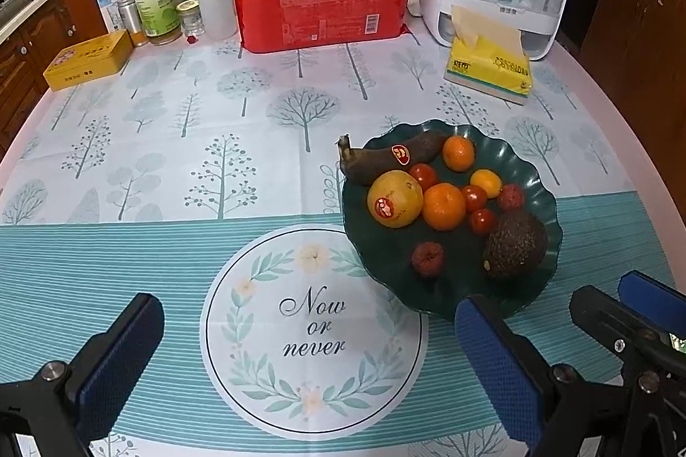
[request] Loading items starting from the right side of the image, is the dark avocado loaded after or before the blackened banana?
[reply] before
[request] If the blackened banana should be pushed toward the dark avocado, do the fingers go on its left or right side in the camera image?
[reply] left
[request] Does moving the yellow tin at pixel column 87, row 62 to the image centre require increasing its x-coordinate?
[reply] yes
